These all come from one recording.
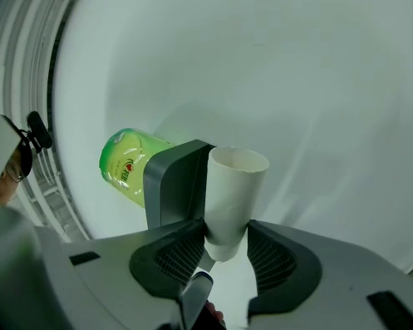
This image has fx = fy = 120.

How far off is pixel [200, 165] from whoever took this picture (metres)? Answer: It's about 0.192 m away.
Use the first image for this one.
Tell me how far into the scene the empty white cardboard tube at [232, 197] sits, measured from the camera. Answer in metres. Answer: Around 0.077 m.
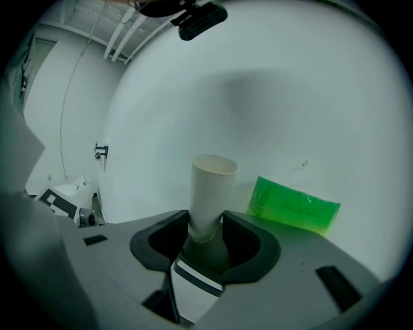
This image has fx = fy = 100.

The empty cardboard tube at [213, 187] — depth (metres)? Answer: Around 0.076 m.
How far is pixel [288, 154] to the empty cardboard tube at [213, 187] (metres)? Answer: My estimate is 0.131 m.
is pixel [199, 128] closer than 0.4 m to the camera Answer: yes
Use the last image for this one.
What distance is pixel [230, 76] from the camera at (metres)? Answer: It's about 0.159 m away.
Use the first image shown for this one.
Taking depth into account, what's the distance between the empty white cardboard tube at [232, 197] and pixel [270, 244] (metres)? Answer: About 0.039 m apart.
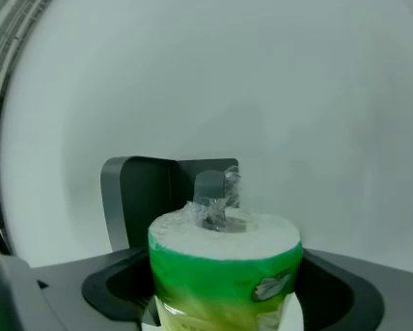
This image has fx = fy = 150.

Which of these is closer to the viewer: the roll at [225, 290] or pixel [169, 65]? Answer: That's the roll at [225, 290].
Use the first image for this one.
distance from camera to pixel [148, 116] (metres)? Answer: It's 0.198 m away.
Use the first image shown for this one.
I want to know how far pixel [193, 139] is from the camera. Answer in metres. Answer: About 0.181 m from the camera.
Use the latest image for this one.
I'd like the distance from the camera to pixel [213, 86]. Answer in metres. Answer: It's roughly 0.174 m from the lens.
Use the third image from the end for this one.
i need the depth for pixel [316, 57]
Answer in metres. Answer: Approximately 0.081 m.
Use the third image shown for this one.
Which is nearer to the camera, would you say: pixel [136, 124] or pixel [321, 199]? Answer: Pretty sure it's pixel [321, 199].
